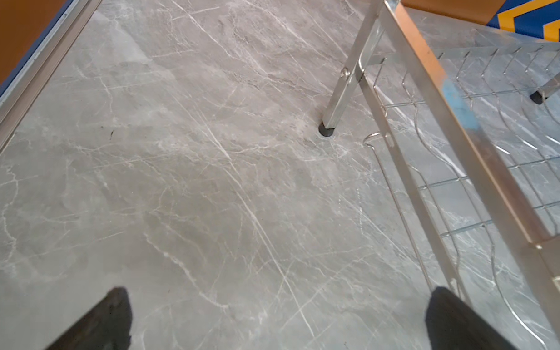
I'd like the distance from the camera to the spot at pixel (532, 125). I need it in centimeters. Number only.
37.7
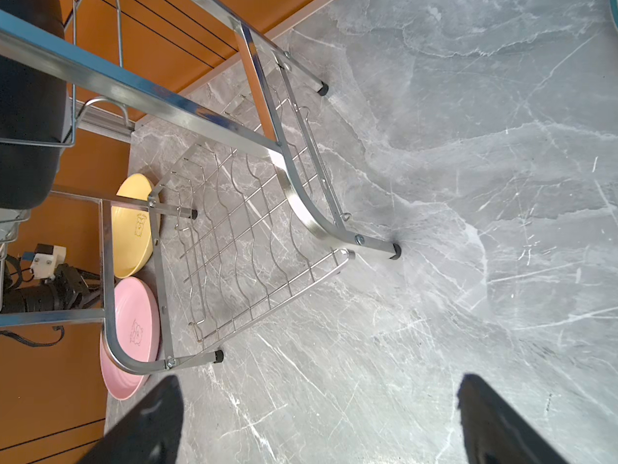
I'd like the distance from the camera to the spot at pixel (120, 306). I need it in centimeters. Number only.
67.7
